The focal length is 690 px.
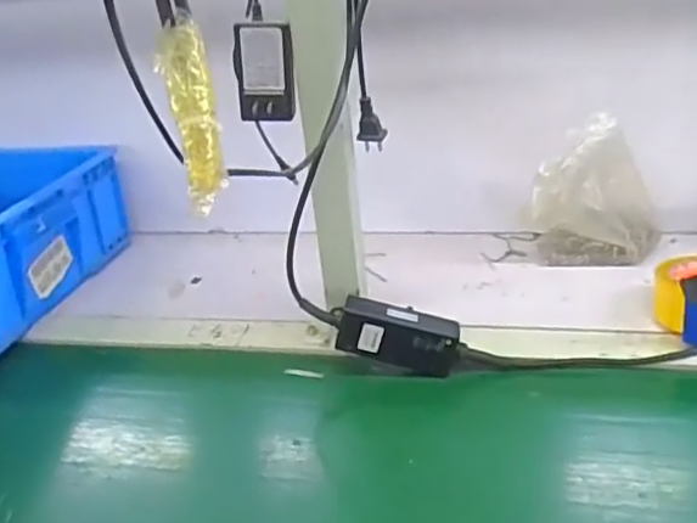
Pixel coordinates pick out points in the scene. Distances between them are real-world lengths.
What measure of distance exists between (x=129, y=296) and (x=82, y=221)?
124 millimetres

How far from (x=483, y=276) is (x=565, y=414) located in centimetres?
24.0

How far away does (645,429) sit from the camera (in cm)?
61.6

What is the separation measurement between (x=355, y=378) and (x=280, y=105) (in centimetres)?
28.2

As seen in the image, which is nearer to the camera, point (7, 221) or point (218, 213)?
point (7, 221)

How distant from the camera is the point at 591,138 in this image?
2.605ft

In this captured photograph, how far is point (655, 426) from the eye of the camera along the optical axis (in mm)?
621

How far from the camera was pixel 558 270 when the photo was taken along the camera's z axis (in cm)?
84.1

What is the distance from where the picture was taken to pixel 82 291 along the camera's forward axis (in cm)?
89.8

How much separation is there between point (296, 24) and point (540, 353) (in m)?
0.391

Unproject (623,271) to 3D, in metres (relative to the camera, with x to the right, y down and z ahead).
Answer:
(0.325, 0.012, 0.819)

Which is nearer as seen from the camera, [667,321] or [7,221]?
[667,321]

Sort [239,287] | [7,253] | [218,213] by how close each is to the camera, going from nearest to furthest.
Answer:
1. [7,253]
2. [239,287]
3. [218,213]

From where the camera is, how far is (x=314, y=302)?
2.302 feet

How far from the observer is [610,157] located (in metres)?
0.804

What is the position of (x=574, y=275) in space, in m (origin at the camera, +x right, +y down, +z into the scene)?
(0.269, 0.017, 0.823)

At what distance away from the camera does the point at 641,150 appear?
104.1 cm

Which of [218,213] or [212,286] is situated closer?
[212,286]

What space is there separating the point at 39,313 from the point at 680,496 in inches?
28.17

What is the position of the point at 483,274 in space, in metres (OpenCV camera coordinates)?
(0.165, 0.016, 0.845)

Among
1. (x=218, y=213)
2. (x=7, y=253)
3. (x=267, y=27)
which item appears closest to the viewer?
(x=267, y=27)

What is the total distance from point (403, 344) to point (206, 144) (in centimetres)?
44.4

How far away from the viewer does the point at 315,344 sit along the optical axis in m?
0.745
